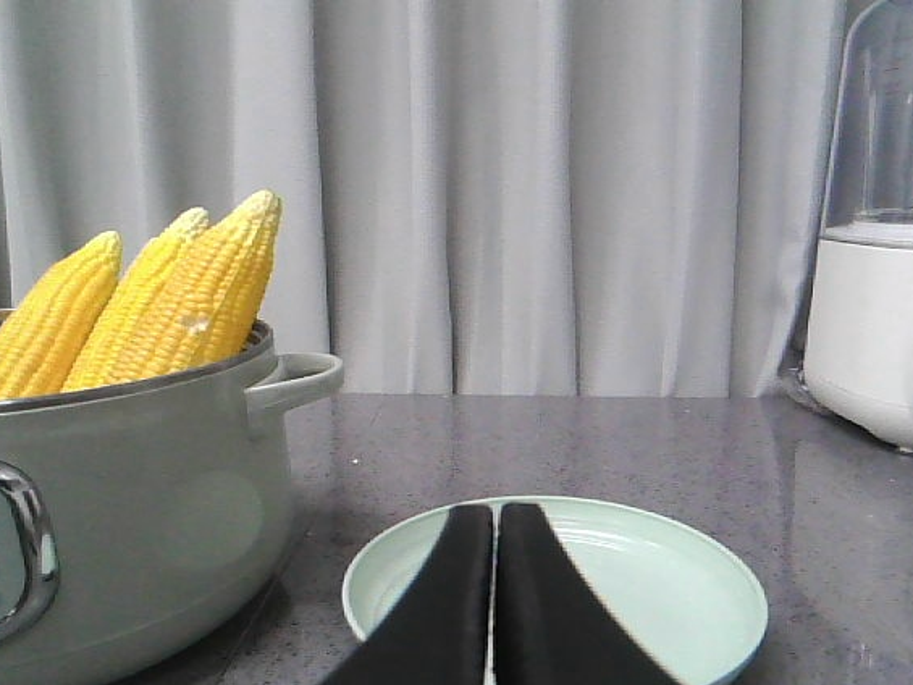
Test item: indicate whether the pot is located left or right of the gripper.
Left

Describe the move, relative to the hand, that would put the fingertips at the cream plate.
Right by 9.6 cm, down by 18.4 cm and forward by 23.1 cm

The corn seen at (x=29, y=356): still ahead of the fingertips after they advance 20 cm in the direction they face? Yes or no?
Yes

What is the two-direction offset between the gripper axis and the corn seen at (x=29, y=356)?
Left by 24.4 cm and down by 7.9 cm

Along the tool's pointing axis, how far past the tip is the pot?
17.8 cm

